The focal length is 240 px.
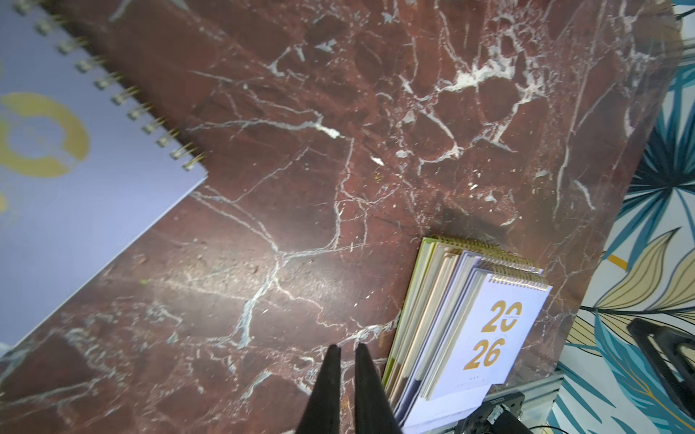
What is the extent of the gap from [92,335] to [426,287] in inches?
10.61

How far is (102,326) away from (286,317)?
122mm

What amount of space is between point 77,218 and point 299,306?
0.513 ft

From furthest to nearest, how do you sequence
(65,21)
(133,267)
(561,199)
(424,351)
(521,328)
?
(561,199) → (521,328) → (424,351) → (133,267) → (65,21)

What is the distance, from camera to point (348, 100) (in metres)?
0.198

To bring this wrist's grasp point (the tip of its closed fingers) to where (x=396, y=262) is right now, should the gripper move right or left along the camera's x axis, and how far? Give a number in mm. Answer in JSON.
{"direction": "right", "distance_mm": 53}

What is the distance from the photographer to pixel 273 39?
0.540 ft

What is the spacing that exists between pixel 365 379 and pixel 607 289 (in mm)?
800

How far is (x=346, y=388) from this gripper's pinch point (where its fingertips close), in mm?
220

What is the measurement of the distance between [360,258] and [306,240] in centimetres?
6.1

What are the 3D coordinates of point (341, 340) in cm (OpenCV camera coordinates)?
(-0.5, 12.2, 25.4)

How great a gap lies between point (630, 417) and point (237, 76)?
0.904 metres

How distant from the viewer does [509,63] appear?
0.894ft

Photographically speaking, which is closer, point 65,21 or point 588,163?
point 65,21

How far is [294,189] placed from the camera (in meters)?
0.194

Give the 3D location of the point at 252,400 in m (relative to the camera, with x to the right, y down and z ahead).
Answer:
(-0.086, 0.157, 0.221)

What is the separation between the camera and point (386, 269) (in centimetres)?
25.9

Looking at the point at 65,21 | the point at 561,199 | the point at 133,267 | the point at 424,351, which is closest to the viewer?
the point at 65,21

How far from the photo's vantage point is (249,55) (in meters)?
0.161

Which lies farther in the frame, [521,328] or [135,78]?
[521,328]

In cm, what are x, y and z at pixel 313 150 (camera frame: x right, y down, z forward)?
(-2.7, -4.9, 19.4)

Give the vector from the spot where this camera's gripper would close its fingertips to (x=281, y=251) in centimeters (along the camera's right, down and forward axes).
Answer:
(-5.4, -2.3, 10.7)

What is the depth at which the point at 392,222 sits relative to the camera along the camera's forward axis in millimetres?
248

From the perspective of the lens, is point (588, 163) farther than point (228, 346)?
Yes

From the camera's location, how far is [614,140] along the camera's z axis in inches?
17.31

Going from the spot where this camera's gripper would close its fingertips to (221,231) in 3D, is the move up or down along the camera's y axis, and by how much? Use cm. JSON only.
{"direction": "up", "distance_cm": 4.0}

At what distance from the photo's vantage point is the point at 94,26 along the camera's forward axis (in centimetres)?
12.7
